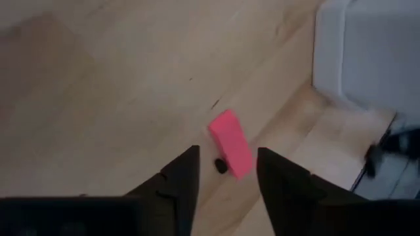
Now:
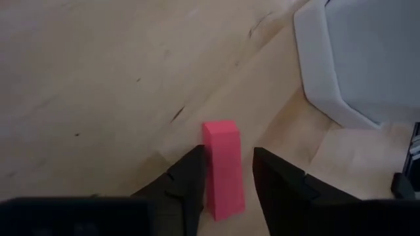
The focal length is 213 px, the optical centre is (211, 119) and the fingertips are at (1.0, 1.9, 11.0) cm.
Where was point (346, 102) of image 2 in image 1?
[346, 95]
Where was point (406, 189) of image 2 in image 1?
[376, 156]
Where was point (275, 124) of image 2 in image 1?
[283, 108]
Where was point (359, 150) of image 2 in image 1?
[347, 125]
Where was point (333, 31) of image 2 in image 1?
[348, 34]
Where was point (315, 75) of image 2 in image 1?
[324, 69]
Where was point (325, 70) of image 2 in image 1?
[333, 66]
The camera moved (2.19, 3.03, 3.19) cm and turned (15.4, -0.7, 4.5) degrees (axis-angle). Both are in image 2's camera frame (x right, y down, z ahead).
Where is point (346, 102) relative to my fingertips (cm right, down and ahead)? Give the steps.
Match in image 1: (346, 95)
Lens distortion: small
Without the rotation = (346, 95) rotated by (-15.4, 0.7, -4.5) degrees = (350, 142)
Parallax in y = 142 − 102 = 40 px
Pixels from centre = 142 − 119 = 23 px
Depth = (focal length × move down − pixels from centre × move ahead) ÷ parallax = (213 × 3.03 − 23 × 3.19) ÷ 40 = (645.39 − 73.37) ÷ 40 = 572.02 ÷ 40 = 14.3 cm
Right of the camera = (x − centre x) × depth ÷ focal length = (346 − 211) × 14.3 ÷ 213 = 9.1 cm
Down from the camera = (y − centre y) × depth ÷ focal length = (102 − 119) × 14.3 ÷ 213 = -1.1 cm
Offset = (right, down, depth) − fingertips = (9.1, -1.1, 14.3) − (1.0, 1.9, 11.0) = (8.1, -3.0, 3.3) cm
Would the fingertips close on that exact spot? no
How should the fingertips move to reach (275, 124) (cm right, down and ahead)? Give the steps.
Match in image 1: (283, 108)
Lens distortion: small
Without the rotation = (283, 108) rotated by (-15.4, 0.7, -4.5) degrees = (289, 160)
Parallax in y = 160 − 124 = 36 px
Pixels from centre = 160 − 119 = 41 px
Depth = (focal length × move down − pixels from centre × move ahead) ÷ parallax = (213 × 3.03 − 41 × 3.19) ÷ 36 = (645.39 − 130.79) ÷ 36 = 514.6 ÷ 36 = 14.3 cm
Right of the camera = (x − centre x) × depth ÷ focal length = (275 − 211) × 14.3 ÷ 213 = 4.3 cm
Down from the camera = (y − centre y) × depth ÷ focal length = (124 − 119) × 14.3 ÷ 213 = 0.3 cm
Offset = (right, down, depth) − fingertips = (4.3, 0.3, 14.3) − (1.0, 1.9, 11.0) = (3.3, -1.6, 3.3) cm
Would the fingertips close on that exact spot? no
